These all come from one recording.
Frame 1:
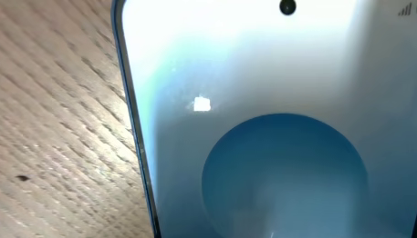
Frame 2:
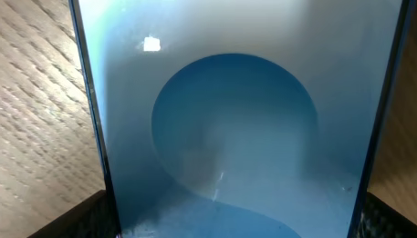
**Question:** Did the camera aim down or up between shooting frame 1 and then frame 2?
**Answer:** Down.

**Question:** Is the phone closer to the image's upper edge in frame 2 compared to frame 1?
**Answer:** Yes.

